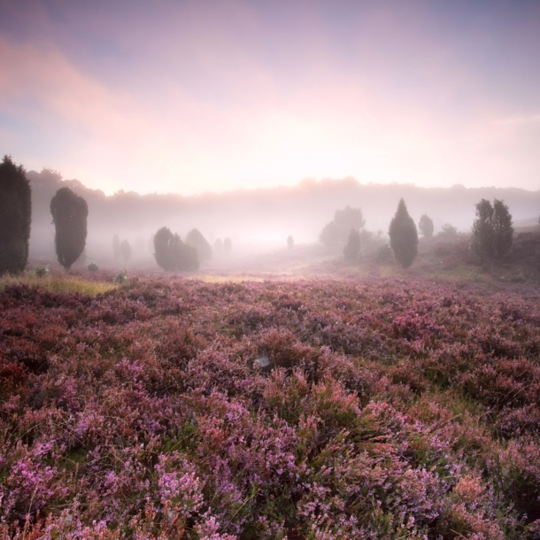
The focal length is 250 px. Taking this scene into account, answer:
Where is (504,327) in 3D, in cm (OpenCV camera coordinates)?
(624, 152, 669)

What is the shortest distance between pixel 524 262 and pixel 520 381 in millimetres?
22763

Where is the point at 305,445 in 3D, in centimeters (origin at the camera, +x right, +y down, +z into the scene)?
(32, 158, 225)

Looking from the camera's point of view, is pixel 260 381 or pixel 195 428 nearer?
pixel 195 428

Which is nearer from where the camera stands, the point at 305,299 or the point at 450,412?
the point at 450,412

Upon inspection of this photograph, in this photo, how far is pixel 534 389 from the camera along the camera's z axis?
12.6 ft

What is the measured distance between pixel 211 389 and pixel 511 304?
12029mm

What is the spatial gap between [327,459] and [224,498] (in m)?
0.89

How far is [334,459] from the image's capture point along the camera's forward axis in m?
2.12

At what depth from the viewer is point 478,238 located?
2017 cm

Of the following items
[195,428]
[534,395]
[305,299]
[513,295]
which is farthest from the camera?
[513,295]

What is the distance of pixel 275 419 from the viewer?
99.3 inches

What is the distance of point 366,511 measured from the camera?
6.04ft

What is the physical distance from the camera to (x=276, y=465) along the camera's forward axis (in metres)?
2.13

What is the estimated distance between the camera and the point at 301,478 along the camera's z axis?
205cm

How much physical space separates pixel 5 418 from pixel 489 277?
2467cm

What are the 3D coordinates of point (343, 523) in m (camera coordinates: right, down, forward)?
(0.49, 1.70, 1.68)

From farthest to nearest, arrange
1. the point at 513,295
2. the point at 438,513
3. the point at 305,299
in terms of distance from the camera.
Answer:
the point at 513,295
the point at 305,299
the point at 438,513

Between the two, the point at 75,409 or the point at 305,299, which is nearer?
the point at 75,409

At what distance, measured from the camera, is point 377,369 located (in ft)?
14.1

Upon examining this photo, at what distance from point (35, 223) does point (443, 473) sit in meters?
104

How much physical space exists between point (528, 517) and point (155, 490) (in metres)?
3.11

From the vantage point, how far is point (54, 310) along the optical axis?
5.77m
